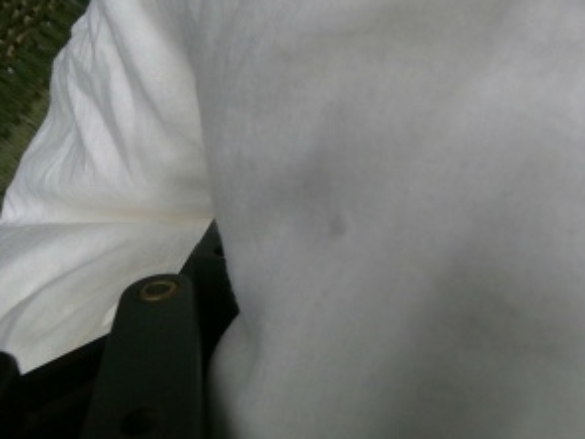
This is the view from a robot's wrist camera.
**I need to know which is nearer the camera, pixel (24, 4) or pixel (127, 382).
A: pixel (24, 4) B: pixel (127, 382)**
B

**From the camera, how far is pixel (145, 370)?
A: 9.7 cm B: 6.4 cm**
B

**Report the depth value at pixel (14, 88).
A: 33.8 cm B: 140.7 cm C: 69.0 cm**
A

